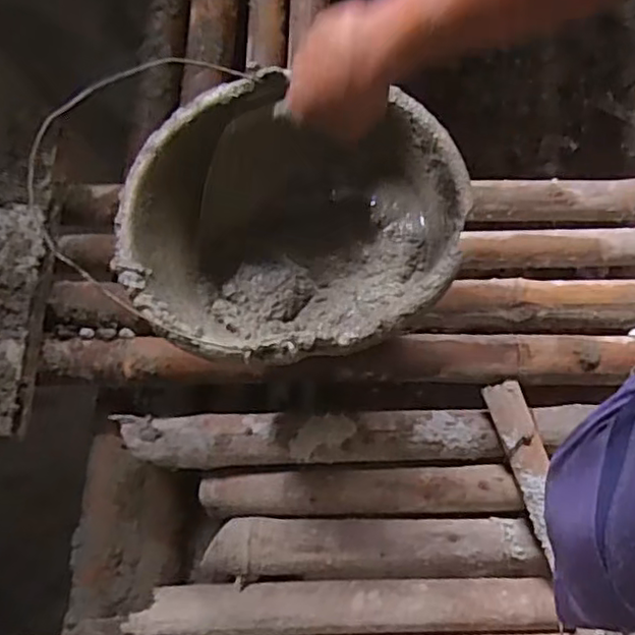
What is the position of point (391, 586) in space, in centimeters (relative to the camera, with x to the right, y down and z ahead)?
(8.2, 27.6, 70.1)

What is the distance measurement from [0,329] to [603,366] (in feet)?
2.061

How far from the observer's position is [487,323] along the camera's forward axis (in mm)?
714

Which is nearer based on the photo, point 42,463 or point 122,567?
point 122,567

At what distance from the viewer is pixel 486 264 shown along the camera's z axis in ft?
2.375

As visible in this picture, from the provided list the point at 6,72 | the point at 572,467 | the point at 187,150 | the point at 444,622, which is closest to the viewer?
the point at 572,467

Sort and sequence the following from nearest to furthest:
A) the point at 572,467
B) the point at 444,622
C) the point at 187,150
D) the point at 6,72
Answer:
the point at 572,467
the point at 187,150
the point at 444,622
the point at 6,72

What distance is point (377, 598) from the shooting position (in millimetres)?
689

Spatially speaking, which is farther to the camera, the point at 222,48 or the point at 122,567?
the point at 222,48

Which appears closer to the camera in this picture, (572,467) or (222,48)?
(572,467)

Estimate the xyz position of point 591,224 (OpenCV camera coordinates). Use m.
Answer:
(0.314, -0.107, 0.708)

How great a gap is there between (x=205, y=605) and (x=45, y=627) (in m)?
0.734

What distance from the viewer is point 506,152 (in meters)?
2.342

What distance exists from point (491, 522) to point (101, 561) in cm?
42.4

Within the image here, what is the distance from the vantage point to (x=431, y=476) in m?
0.697

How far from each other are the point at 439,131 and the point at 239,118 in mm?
175

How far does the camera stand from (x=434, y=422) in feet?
2.304

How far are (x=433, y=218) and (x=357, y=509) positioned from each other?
1.024ft

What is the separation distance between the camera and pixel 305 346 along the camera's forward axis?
20.03 inches

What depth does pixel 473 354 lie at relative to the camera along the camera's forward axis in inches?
27.72

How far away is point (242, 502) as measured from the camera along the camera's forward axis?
0.722 meters

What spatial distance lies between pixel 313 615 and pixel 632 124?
2.230m

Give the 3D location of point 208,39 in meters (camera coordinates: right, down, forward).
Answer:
(-0.136, -0.364, 0.862)
